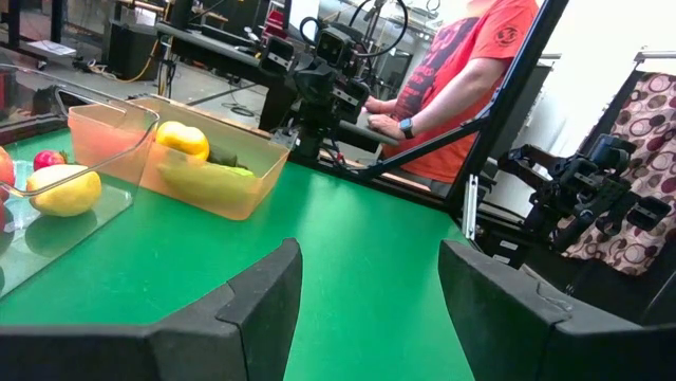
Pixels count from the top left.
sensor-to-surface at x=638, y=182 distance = 238.7 cm
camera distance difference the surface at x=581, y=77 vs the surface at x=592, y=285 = 85.4 cm
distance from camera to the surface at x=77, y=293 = 27.2 cm
